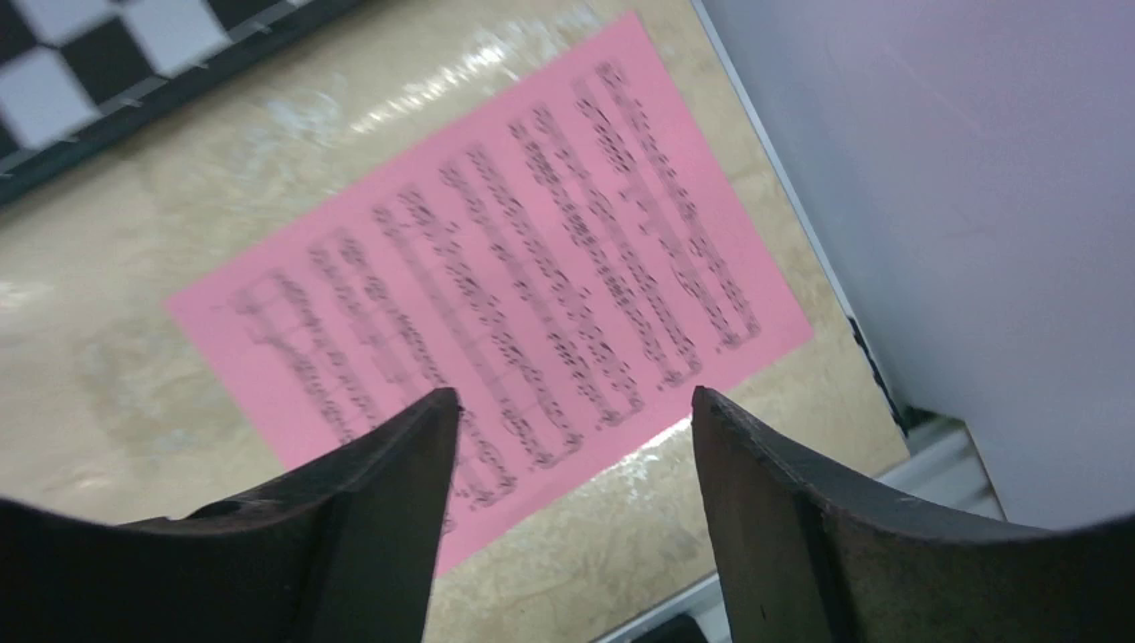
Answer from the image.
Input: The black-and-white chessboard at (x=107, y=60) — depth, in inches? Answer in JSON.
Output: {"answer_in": 11.0}
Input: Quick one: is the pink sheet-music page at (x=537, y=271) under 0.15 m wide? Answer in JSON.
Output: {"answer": false}
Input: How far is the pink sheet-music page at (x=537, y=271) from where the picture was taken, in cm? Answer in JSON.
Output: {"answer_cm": 32.7}
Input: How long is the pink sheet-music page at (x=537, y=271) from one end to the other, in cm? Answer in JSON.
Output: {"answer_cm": 29.7}
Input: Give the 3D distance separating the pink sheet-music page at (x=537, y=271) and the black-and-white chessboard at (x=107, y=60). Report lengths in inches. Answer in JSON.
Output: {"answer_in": 9.1}
